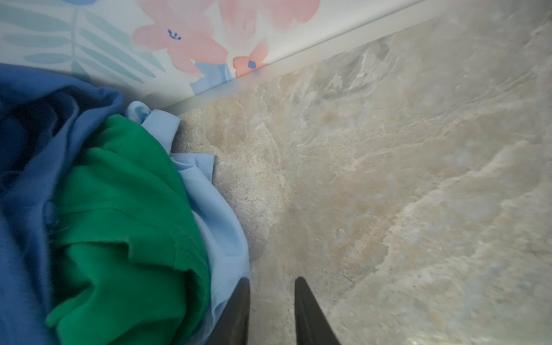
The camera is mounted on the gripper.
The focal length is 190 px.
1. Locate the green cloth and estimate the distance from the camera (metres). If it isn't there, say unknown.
(125,209), 0.108 metres
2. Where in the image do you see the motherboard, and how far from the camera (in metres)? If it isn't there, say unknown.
unknown
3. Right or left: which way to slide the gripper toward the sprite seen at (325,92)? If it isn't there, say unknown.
unknown
